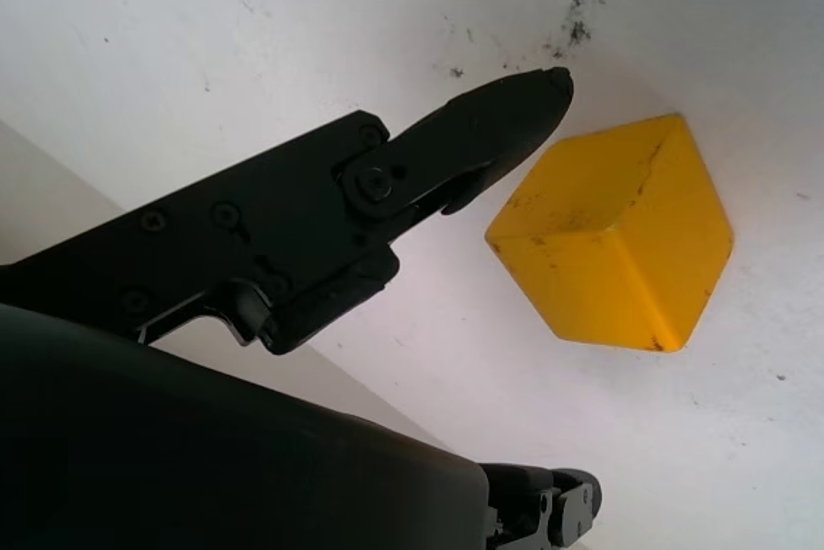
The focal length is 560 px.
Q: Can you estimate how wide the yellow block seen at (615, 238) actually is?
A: About 6.3 cm across.
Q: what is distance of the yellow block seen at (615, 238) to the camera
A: 13.4 cm.
